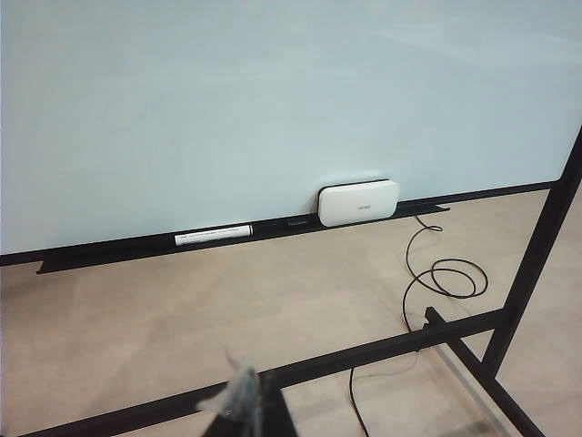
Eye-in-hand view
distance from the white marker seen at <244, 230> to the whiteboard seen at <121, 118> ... 21.6 centimeters
